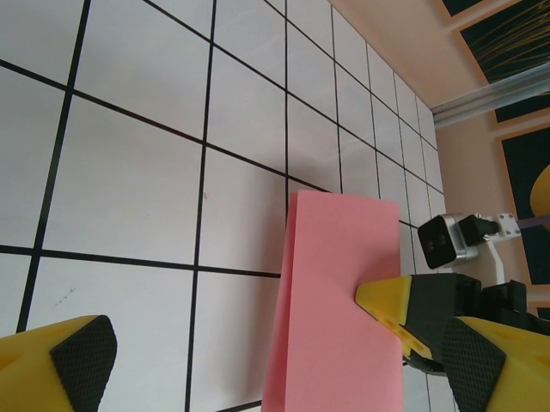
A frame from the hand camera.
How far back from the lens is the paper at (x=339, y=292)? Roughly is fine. approximately 251 mm
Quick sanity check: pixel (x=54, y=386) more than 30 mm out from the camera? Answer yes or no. yes
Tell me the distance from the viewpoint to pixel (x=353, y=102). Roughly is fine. approximately 484 mm
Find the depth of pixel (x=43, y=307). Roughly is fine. approximately 176 mm
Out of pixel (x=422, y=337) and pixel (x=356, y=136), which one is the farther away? pixel (x=356, y=136)
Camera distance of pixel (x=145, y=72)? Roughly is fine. approximately 247 mm
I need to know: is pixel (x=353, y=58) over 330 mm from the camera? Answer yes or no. yes
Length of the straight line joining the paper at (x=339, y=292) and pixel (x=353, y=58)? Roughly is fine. approximately 396 mm
